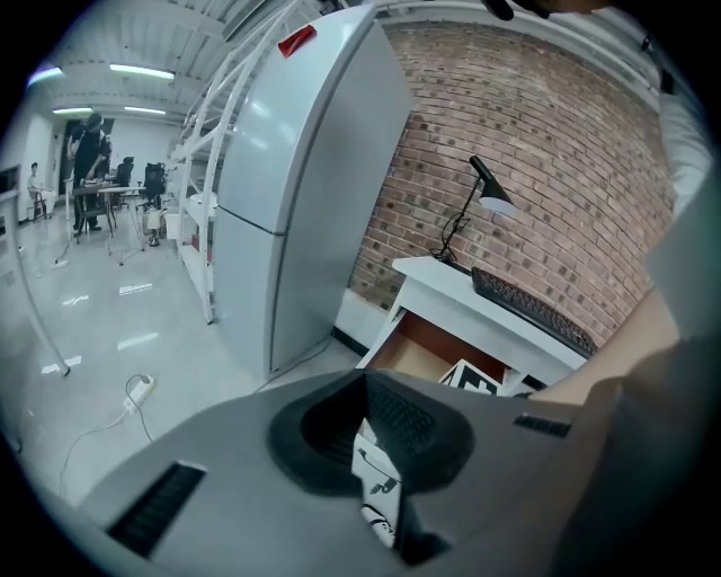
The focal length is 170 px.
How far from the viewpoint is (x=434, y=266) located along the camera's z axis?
442 millimetres

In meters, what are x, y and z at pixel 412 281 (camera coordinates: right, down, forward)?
(0.102, -0.015, 0.328)

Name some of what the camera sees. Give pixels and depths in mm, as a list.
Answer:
- grey fridge (303,179): 407 mm
- desk lamp (484,197): 514 mm
- open drawer (419,349): 455 mm

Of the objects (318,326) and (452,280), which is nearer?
(452,280)

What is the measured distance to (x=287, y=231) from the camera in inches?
18.04

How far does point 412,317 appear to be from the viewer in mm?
446

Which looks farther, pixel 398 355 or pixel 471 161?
pixel 471 161

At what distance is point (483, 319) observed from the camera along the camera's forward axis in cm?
27.1

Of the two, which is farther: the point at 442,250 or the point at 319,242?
the point at 442,250

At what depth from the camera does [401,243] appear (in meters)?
0.857

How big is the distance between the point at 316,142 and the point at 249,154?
0.248m

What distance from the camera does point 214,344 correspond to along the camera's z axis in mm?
712

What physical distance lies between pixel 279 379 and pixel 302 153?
35.57 inches

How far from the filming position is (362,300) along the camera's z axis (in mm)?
1012

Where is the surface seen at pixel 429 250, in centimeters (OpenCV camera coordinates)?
(33.9, -18.8, 79.9)

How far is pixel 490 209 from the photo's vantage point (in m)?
0.582

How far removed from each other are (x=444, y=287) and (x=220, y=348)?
1.026 metres

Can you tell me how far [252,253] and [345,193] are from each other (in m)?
0.384
